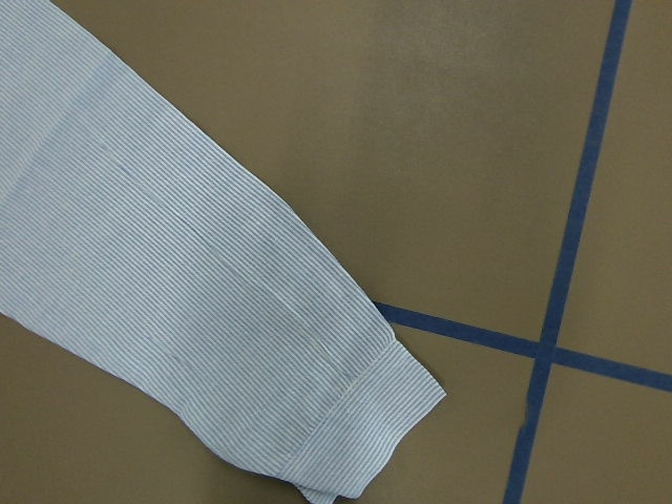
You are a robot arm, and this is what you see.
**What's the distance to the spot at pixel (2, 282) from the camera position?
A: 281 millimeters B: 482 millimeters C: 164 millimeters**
A

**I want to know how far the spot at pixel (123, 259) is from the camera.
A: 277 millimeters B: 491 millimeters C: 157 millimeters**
A

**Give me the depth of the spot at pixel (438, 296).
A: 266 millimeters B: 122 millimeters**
A

